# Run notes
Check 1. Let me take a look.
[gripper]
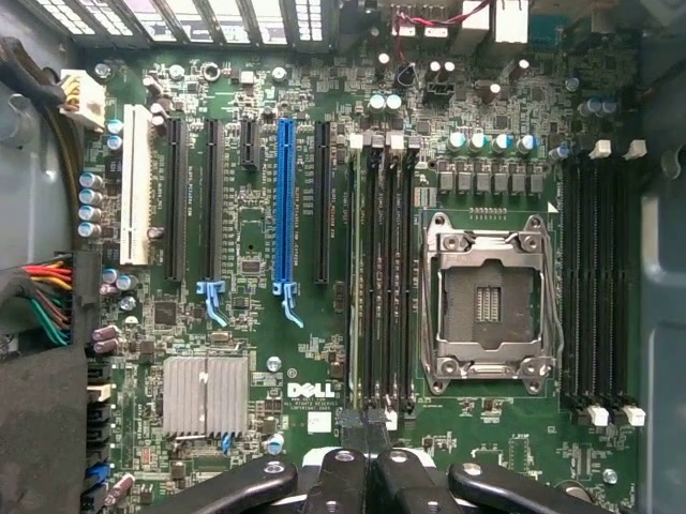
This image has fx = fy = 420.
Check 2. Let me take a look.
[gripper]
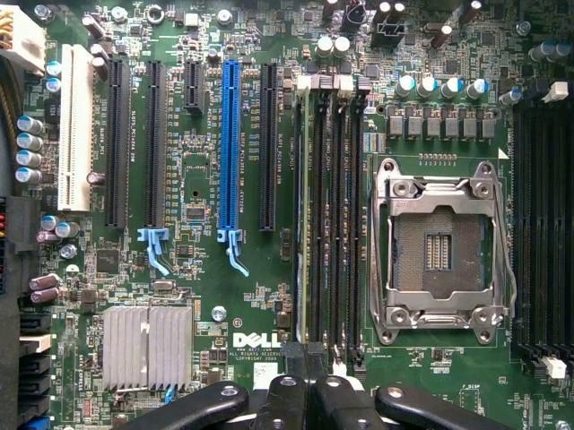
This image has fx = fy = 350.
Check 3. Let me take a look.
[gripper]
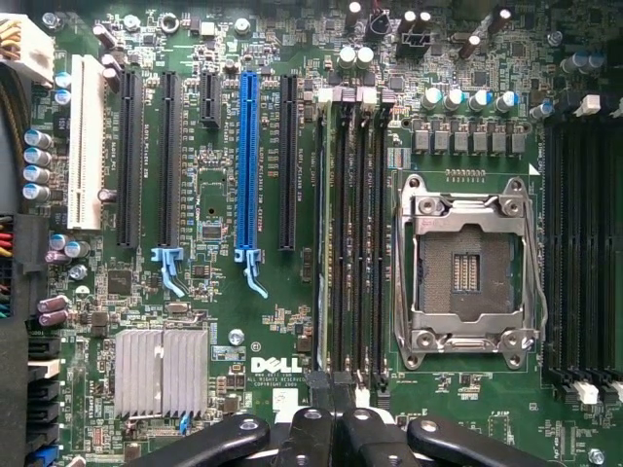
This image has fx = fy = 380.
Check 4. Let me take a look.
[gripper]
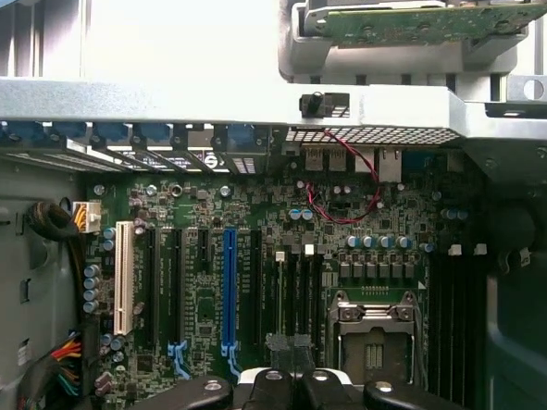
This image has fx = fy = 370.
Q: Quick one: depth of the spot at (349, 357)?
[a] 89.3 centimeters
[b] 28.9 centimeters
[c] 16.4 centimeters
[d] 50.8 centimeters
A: b
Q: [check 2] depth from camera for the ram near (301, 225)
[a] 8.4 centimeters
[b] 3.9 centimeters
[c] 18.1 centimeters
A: c
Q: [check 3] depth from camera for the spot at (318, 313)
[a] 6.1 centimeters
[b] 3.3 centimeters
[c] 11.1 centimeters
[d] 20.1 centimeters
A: d
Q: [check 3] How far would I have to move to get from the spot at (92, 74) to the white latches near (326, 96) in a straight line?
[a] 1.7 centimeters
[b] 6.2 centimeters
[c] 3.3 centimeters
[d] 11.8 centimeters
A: d
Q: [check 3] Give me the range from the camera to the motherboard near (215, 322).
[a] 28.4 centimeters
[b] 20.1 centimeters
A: b
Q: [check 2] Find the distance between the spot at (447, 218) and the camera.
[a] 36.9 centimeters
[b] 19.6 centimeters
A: b
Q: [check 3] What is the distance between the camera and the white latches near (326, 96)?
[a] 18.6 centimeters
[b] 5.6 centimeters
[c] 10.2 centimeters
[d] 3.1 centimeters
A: a
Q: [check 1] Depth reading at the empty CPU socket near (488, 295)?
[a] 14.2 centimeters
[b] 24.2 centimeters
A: b
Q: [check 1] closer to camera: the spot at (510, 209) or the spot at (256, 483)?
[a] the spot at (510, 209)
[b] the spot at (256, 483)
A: b
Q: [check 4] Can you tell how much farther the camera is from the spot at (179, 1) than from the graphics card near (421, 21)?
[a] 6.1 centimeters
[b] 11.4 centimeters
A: a
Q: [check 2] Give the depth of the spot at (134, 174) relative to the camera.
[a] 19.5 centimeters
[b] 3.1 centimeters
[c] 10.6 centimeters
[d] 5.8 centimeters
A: a
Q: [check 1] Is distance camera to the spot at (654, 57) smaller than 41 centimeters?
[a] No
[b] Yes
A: b
